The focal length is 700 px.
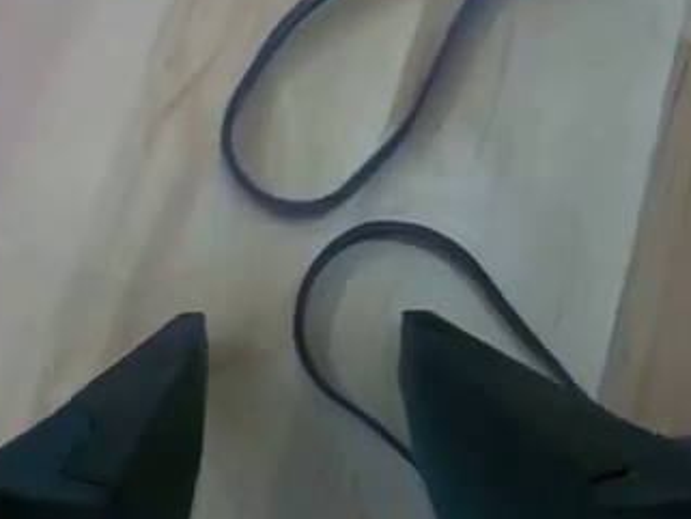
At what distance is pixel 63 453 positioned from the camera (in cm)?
6.0

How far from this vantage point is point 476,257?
0.117 metres

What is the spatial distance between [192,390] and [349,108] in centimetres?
5.7

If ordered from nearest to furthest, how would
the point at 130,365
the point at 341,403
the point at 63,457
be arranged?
the point at 63,457, the point at 130,365, the point at 341,403

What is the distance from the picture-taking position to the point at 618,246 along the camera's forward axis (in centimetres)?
12.0

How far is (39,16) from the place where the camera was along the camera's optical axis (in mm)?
119

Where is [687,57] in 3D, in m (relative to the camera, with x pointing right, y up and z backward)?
(0.058, 0.035, -0.127)

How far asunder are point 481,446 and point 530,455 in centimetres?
1.1

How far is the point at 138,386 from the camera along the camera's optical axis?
7.6cm

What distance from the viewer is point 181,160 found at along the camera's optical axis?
116 mm

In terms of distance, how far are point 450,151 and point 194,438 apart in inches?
2.49

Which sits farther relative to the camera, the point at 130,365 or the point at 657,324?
the point at 657,324

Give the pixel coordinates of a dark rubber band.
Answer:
[487, 287]

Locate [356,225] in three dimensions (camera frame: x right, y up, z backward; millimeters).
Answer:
(1, 6, -117)

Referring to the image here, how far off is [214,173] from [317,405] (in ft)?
0.137

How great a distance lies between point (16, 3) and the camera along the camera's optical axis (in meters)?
0.119

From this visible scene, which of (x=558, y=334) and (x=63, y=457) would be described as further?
(x=558, y=334)

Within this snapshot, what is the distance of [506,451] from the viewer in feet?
0.251
